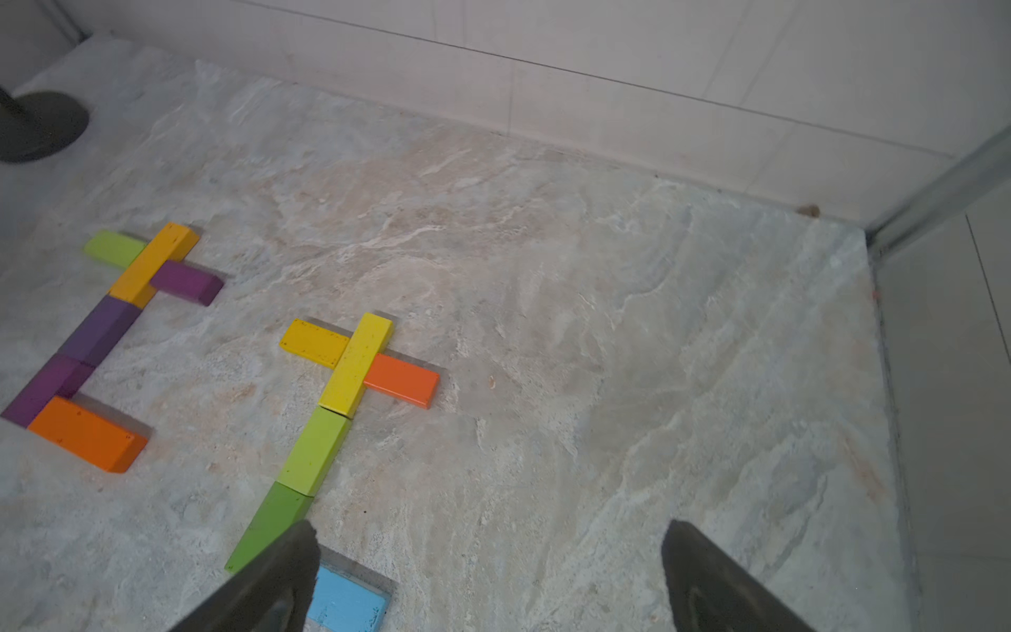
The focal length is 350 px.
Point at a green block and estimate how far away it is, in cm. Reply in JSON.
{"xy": [324, 433], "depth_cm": 29.6}
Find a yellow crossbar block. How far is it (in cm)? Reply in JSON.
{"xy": [345, 387], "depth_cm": 31.4}
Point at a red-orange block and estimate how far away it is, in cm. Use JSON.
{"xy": [75, 422], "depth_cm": 30.0}
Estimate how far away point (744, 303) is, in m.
0.366
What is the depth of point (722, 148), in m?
0.406
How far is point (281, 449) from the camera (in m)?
0.305
